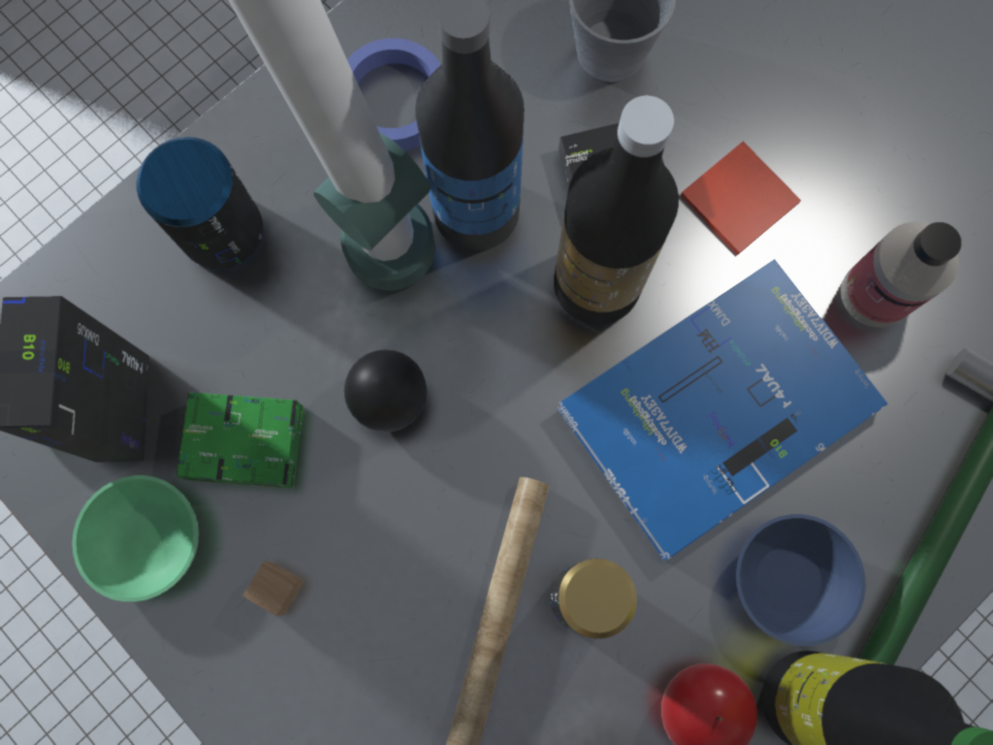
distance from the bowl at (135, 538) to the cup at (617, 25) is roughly 24 inches
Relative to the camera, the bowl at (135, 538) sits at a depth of 32 inches.
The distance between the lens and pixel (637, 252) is 27 inches.
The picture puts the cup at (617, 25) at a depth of 36 inches.
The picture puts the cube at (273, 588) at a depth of 30 inches.
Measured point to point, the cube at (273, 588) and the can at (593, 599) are 10 inches apart.
